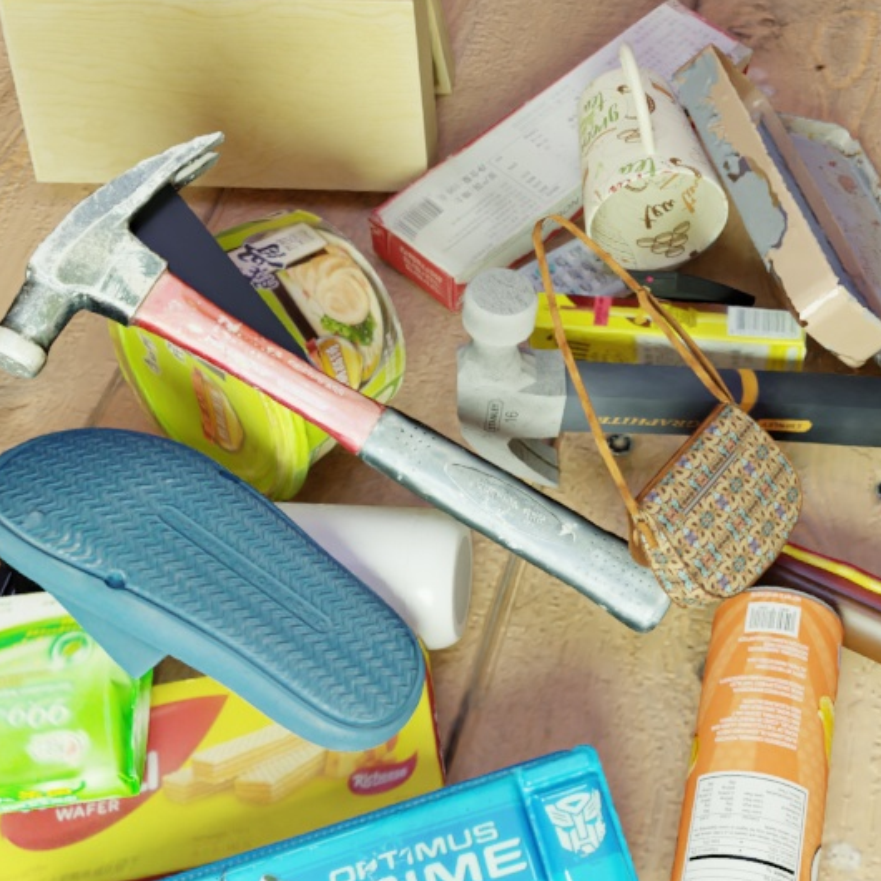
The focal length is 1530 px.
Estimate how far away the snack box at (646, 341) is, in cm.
83.8
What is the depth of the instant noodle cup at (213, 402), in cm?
79.3
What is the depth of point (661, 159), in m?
0.823
